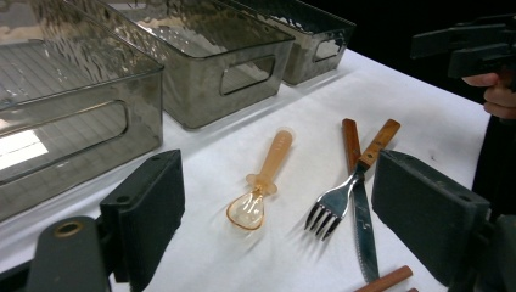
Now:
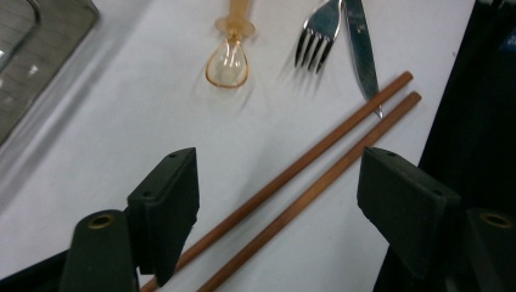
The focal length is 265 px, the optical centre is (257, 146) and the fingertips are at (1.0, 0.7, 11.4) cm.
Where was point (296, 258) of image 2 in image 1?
out of view
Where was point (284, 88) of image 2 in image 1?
[290, 246]
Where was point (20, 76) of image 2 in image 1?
[79, 164]
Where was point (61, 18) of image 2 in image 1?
[135, 138]
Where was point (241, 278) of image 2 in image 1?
out of view
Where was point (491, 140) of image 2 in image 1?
out of view
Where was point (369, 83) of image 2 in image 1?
[370, 267]
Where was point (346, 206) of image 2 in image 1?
out of view
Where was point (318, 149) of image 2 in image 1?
out of view
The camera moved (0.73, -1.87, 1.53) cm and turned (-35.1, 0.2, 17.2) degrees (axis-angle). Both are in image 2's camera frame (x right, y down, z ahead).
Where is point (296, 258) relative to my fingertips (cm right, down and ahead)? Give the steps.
In image 1: out of view, so can't triangulate
Depth ≈ 14.8 cm
Right of the camera = (x - centre x) · depth / focal length = (296 - 257) · 14.8 / 265 = 2.2 cm
Down from the camera = (y - centre y) · depth / focal length = (258 - 146) · 14.8 / 265 = 6.3 cm
From the fingertips = (right, down, depth) - fingertips = (2.2, 6.3, 14.8) - (1.0, 0.7, 11.4) = (1.2, 5.6, 3.4) cm
If I closed now, would that point be between the fingertips? no
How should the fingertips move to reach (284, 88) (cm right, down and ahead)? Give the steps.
In image 1: (290, 246)
Lens distortion: small
With the camera's turn undone = (290, 246) rotated by (35.1, -0.2, -17.2) degrees = (291, 66)
Disparity in y = 66 - 88 = -22 px
Pixels from centre = 66 - 146 = -80 px
Depth = (focal length · move down - pixels from centre · move ahead) / disparity = (265 · (-1.87) - (-80) · 1.53) / (-22) = (-495.55 - (-122.4)) / (-22) = -373.15 / (-22) = 17.0 cm
Right of the camera = (x - centre x) · depth / focal length = (284 - 257) · 17.0 / 265 = 1.7 cm
Down from the camera = (y - centre y) · depth / focal length = (88 - 146) · 17.0 / 265 = -3.7 cm
From the fingertips = (right, down, depth) - fingertips = (1.7, -3.7, 17.0) - (1.0, 0.7, 11.4) = (0.7, -4.4, 5.6) cm
If I closed now, would that point be between the fingertips? no
